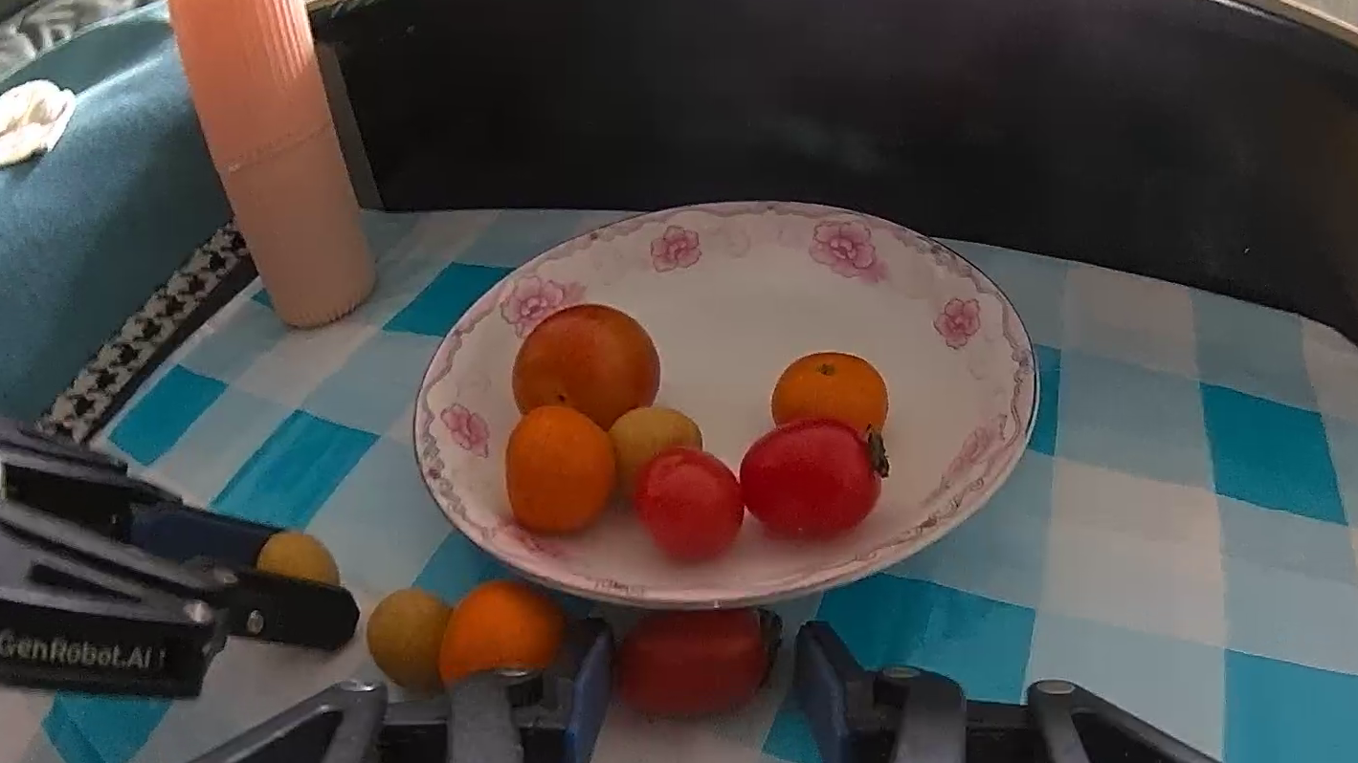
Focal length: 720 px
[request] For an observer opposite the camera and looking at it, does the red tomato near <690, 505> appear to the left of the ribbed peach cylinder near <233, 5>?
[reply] yes
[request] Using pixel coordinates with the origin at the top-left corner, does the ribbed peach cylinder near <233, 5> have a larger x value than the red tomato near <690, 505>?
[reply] no
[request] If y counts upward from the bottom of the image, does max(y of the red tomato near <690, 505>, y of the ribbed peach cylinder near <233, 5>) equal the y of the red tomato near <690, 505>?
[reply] no
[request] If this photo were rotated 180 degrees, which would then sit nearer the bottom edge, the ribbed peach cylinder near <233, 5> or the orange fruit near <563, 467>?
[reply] the ribbed peach cylinder
